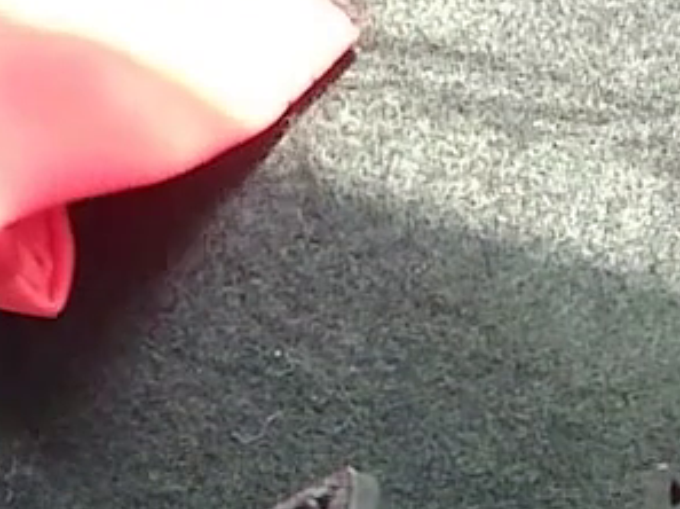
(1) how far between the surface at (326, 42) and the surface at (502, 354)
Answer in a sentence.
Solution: Measured in 3D, the distance from the surface at (326, 42) to the surface at (502, 354) is 6.3 centimetres.
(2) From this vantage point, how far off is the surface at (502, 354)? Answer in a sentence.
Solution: The distance from the camera to the surface at (502, 354) comes out to 18.1 centimetres.
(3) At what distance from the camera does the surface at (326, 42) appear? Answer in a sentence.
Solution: The depth of the surface at (326, 42) is 18.8 centimetres.
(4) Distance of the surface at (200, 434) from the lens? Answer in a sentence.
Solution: From the viewpoint of this photo, the surface at (200, 434) is 18.1 centimetres away.
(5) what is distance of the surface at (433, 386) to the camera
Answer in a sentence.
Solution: The camera depth at the surface at (433, 386) is 18.0 centimetres.
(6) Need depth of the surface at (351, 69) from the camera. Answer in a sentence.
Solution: The distance from the camera to the surface at (351, 69) comes out to 18.9 centimetres.
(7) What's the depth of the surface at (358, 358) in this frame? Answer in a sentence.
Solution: From the viewpoint of this photo, the surface at (358, 358) is 18.2 centimetres away.
